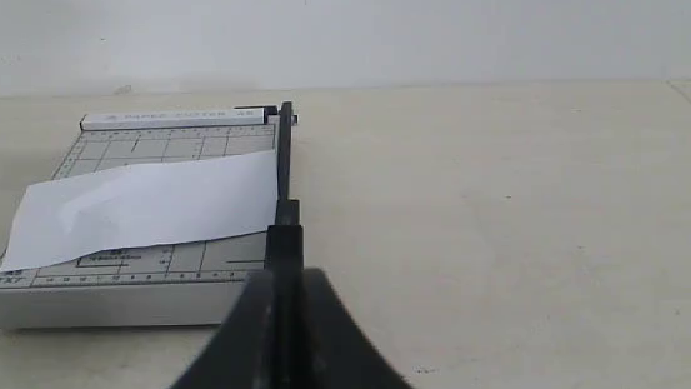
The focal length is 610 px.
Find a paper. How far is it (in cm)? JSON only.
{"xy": [193, 200], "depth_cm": 43.9}
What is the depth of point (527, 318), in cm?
37.8
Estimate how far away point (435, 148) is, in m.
0.564
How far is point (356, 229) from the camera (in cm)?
46.4
